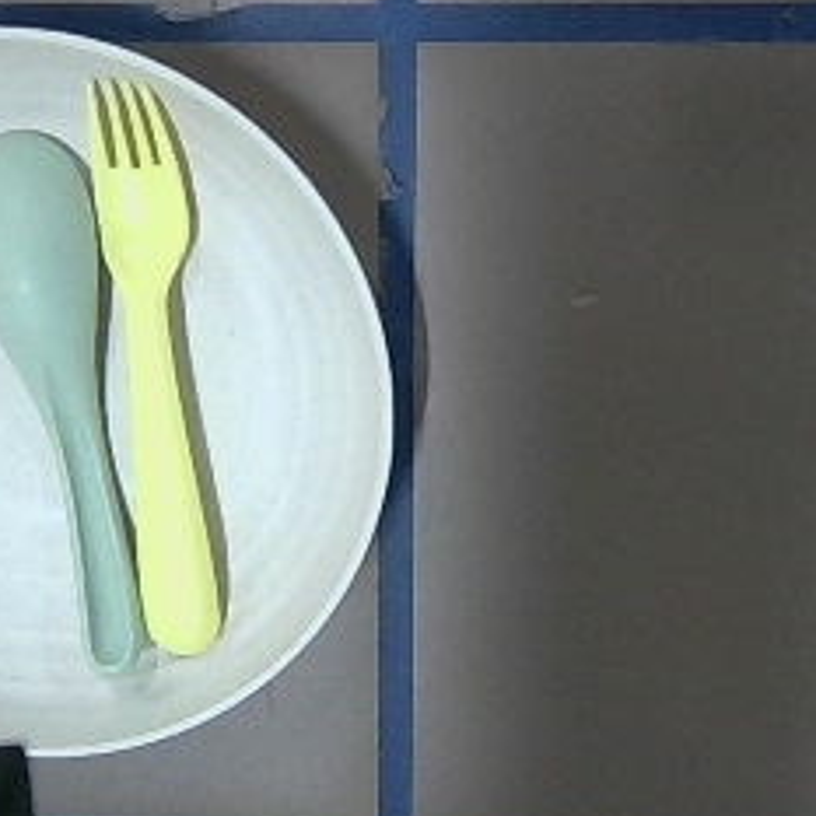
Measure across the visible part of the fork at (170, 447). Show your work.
Actual size ≈ 15.5 cm
Edges: (128, 81), (194, 652)
Size in pixels = √((194 − 128)² + (652 − 81)²) = 575 px
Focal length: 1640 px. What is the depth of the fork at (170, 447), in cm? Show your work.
Depth = focal length × actual size ÷ size in pixels = 1640 × 15.5 ÷ 575 = 44.2 cm
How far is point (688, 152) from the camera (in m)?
0.428
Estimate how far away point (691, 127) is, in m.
0.426
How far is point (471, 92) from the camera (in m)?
0.428
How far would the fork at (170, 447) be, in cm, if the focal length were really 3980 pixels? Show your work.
Depth = focal length × actual size ÷ size in pixels = 3980 × 15.5 ÷ 575 = 107.3 cm
